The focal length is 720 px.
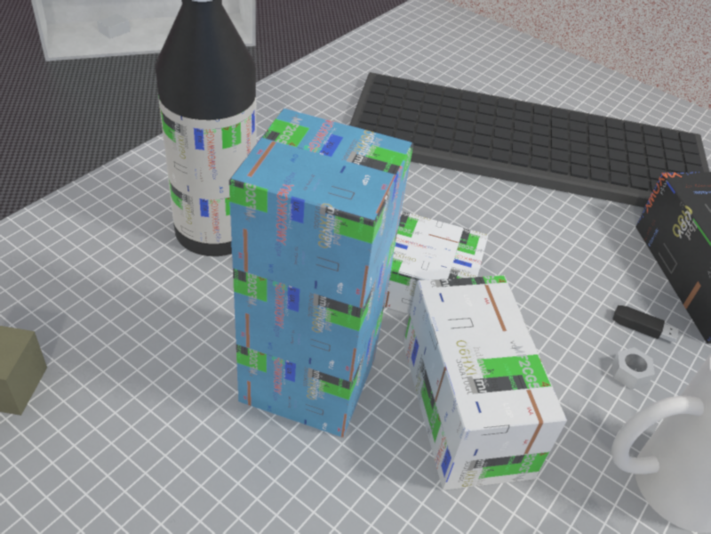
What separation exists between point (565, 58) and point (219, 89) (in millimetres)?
542

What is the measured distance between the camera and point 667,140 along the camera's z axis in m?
0.737

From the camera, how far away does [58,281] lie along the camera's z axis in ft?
1.814

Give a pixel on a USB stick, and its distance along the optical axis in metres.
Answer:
(644,323), 0.564 metres

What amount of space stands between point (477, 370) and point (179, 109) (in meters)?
0.264

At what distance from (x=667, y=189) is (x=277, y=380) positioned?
374 mm

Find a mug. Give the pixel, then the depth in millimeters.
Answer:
[674,454], 434 millimeters

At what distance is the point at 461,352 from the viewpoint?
1.471 feet

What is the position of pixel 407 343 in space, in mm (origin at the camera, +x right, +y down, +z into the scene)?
(38, 55, 526)

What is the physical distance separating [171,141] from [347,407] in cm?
22.7

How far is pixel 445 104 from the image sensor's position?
2.449 feet

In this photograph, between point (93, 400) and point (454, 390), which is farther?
point (93, 400)

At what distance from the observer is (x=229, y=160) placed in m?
0.524

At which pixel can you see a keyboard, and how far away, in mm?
(527, 140), 715 mm

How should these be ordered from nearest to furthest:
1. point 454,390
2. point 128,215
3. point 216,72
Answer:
point 454,390 < point 216,72 < point 128,215

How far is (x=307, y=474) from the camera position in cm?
45.9

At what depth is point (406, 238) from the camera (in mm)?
560

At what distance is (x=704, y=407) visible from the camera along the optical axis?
0.404 metres

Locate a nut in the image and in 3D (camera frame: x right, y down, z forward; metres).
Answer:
[636, 362], at (0.211, 0.072, 0.541)

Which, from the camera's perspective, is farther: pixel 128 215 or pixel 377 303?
pixel 128 215

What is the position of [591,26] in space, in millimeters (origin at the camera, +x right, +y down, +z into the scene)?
(279, -284, 852)
